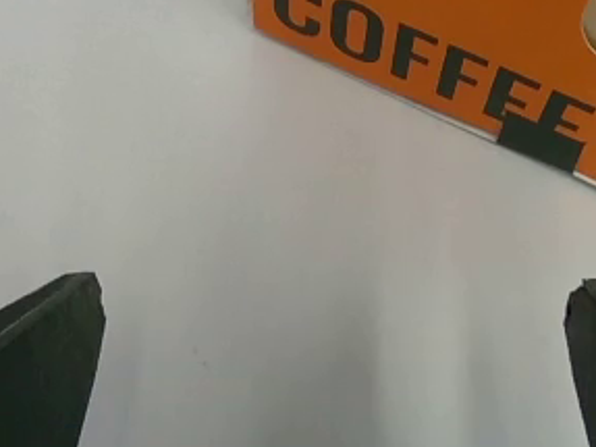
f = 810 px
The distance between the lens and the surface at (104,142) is 25cm.
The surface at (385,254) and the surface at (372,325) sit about 2cm from each other.
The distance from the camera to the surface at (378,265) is 23cm.
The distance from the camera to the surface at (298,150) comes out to 24cm.
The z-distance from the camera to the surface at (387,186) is 24cm.
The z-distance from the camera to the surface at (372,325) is 22cm.
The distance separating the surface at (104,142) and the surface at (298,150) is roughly 6cm.
